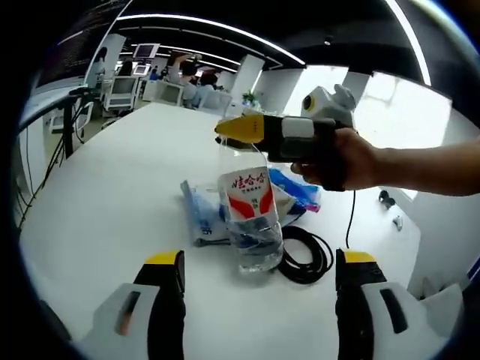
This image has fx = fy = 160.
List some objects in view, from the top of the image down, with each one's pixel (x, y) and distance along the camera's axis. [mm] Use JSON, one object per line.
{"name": "white office chair", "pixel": [167, 92], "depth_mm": 1693}
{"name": "green potted plant", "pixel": [249, 99], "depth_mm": 3185}
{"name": "white office chair", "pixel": [215, 102], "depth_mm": 2038}
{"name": "blue plastic bag", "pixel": [307, 196], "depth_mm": 322}
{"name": "blue white plastic package", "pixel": [207, 226], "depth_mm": 205}
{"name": "coiled black cable", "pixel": [297, 272], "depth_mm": 185}

